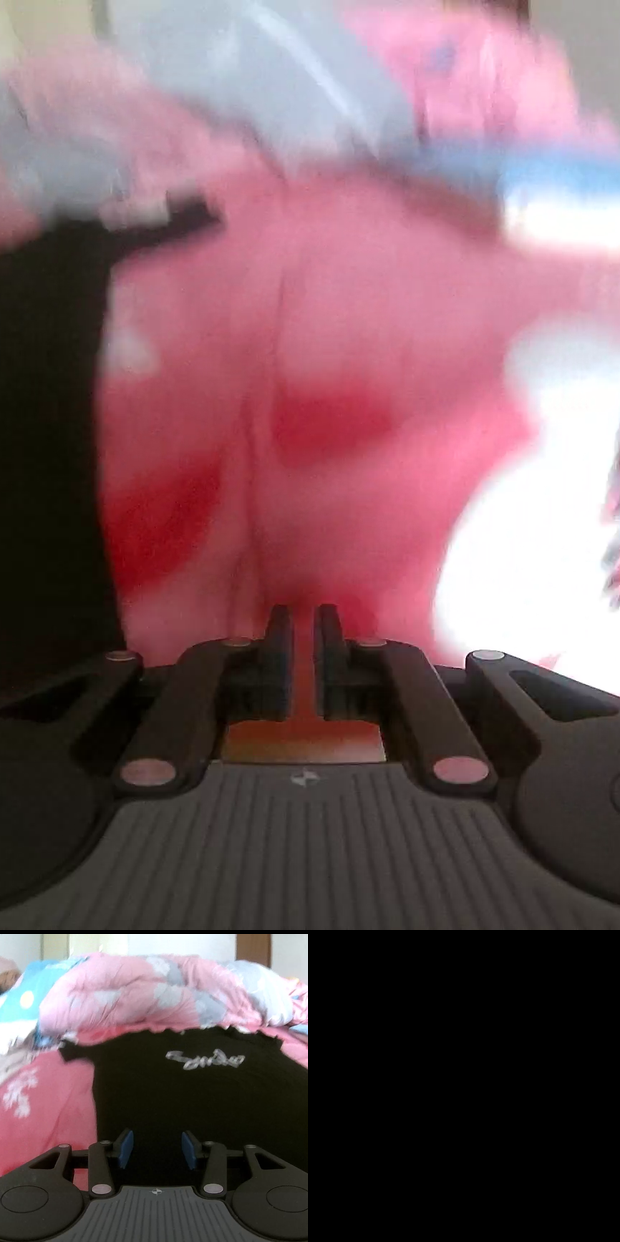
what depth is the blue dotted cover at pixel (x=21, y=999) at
Around 453mm.
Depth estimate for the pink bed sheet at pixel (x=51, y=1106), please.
Roughly 234mm.
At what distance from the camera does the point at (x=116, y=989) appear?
Close to 535mm.
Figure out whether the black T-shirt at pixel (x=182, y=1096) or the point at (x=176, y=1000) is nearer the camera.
The black T-shirt at pixel (x=182, y=1096) is nearer the lens.
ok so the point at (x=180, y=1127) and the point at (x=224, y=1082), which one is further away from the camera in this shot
The point at (x=224, y=1082) is deeper.
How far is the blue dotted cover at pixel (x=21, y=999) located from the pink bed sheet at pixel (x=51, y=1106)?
Around 480mm, point to point.
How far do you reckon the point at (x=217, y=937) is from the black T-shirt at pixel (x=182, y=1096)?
Approximately 2717mm.
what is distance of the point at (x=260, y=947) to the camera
The point at (x=260, y=947) sits about 1472mm away.
